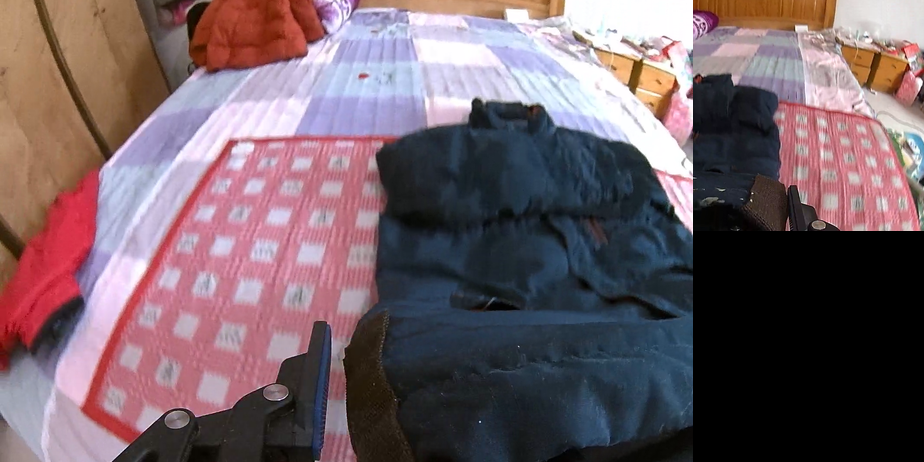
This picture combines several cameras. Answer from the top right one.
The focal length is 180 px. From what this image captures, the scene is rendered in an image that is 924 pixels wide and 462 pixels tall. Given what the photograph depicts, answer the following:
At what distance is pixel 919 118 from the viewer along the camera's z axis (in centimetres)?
189.5

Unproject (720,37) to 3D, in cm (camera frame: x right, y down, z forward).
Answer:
(-78.3, -77.3, 144.4)

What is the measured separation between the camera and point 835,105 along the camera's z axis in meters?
0.776

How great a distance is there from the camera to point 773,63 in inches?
40.29

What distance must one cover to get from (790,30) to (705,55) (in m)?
1.094

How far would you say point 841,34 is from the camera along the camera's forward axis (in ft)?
6.120

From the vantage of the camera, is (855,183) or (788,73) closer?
(855,183)

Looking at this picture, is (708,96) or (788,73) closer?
(708,96)

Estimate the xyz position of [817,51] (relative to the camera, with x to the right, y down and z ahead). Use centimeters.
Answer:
(8.4, -50.1, 136.1)

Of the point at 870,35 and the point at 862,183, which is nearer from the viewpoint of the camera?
the point at 862,183

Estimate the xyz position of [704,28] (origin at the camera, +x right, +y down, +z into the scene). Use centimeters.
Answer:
(-97.8, -92.7, 142.6)

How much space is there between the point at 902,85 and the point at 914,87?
0.524 ft

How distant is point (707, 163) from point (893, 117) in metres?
1.788

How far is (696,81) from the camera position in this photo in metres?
0.687

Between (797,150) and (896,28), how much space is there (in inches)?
87.18

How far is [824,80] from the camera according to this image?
963 mm

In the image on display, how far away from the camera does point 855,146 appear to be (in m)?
0.582

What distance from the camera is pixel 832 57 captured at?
1315 mm

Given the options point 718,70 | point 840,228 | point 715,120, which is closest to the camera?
point 840,228

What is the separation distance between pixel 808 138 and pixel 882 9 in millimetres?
2078

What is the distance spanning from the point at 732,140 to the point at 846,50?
1.596m

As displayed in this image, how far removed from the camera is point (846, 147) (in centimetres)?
56.9

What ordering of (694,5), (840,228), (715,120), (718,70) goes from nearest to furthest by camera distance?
(840,228)
(715,120)
(718,70)
(694,5)
